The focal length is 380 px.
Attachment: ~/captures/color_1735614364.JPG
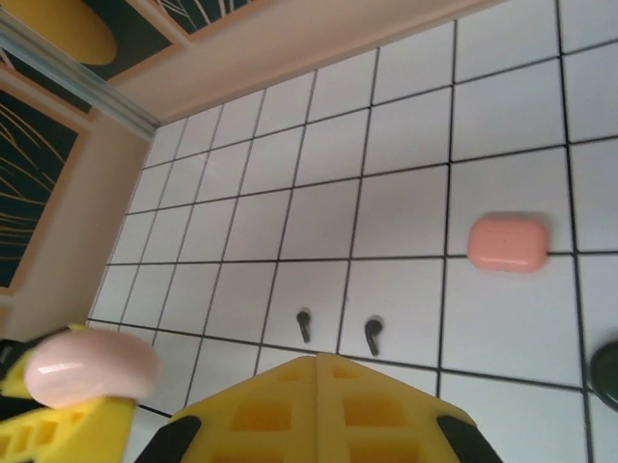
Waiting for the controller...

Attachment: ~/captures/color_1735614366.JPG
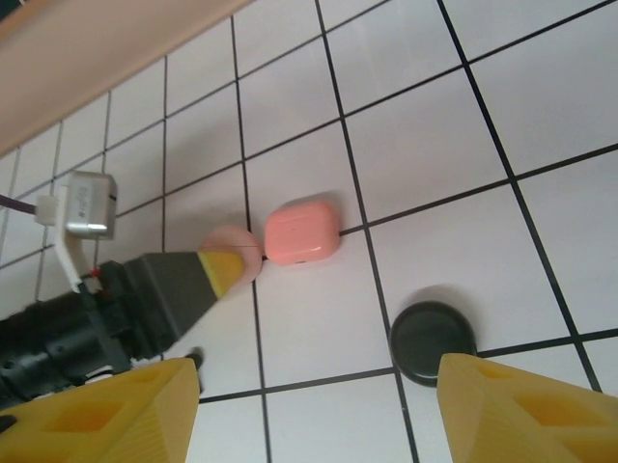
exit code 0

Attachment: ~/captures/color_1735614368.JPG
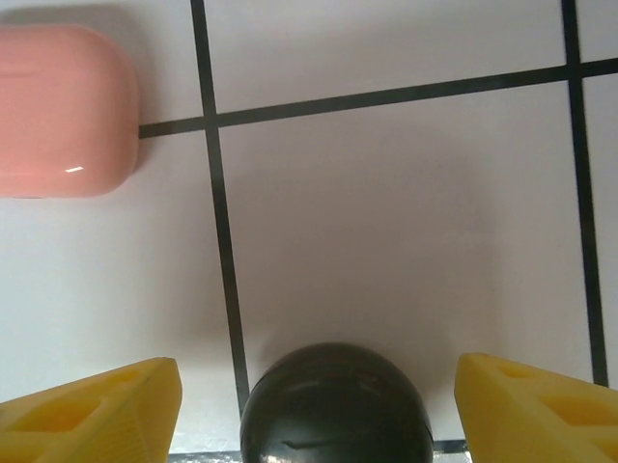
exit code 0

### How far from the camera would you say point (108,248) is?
Its depth is about 115 millimeters.

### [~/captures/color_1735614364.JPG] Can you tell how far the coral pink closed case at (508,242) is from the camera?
It's roughly 305 millimeters from the lens.

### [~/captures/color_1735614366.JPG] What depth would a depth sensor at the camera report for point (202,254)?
Approximately 252 millimeters.

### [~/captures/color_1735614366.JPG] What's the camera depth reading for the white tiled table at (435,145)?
Its depth is about 273 millimeters.

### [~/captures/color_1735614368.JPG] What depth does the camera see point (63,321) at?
Depth: 118 millimeters.

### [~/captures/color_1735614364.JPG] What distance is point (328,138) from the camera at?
497 millimeters.

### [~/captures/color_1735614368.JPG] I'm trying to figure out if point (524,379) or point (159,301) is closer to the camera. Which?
Point (524,379), I think.

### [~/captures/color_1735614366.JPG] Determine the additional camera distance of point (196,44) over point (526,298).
It's 226 millimeters deeper.

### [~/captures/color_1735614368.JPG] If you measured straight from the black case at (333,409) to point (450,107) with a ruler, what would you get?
I get 85 millimeters.

